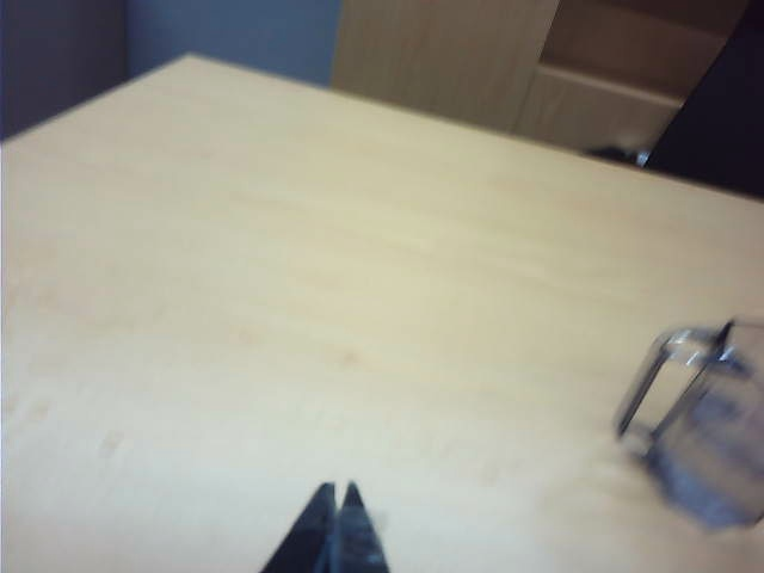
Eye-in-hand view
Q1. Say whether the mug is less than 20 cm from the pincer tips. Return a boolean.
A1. false

